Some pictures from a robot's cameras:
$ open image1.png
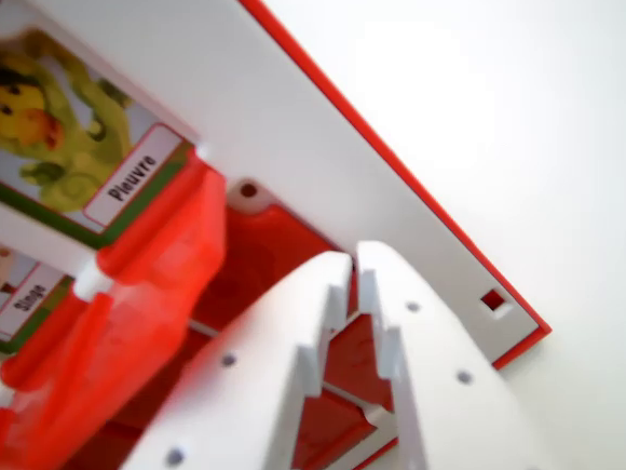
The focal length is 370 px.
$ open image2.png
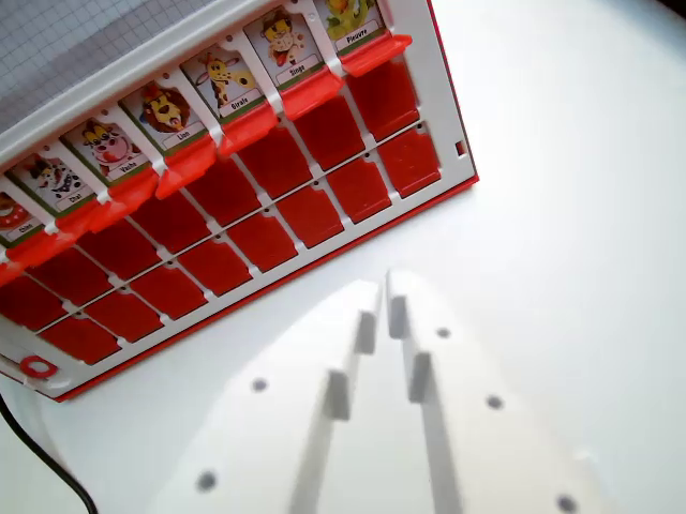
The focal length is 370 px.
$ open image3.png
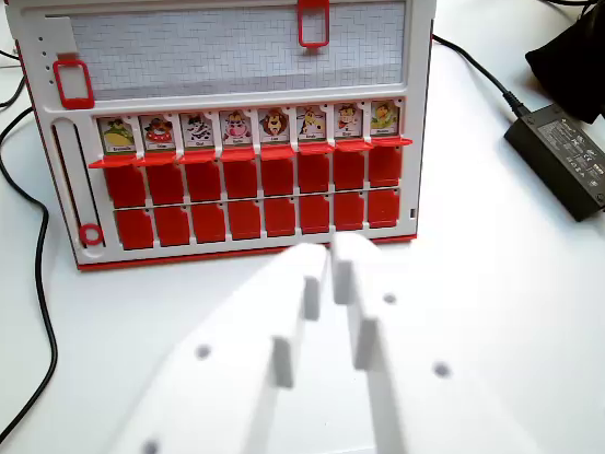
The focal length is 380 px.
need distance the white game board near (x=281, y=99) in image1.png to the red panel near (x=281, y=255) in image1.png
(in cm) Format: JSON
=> {"result_cm": 2.8}
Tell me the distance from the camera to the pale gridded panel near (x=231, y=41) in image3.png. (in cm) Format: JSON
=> {"result_cm": 27.5}
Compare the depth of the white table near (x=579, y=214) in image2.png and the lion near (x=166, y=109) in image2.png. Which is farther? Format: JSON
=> {"result": "white table"}
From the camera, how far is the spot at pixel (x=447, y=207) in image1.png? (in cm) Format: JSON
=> {"result_cm": 11.2}
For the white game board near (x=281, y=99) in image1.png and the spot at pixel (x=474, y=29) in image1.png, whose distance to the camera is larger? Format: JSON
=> {"result": "spot at pixel (x=474, y=29) in image1.png"}
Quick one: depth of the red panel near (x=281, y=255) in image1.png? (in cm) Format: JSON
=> {"result_cm": 6.8}
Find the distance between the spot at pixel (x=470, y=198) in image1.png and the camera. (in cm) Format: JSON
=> {"result_cm": 11.0}
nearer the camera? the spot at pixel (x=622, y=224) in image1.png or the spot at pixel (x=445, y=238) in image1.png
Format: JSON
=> {"result": "spot at pixel (x=445, y=238) in image1.png"}
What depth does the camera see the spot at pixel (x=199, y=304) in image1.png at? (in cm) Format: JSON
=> {"result_cm": 7.0}
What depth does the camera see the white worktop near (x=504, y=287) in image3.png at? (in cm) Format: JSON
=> {"result_cm": 34.9}
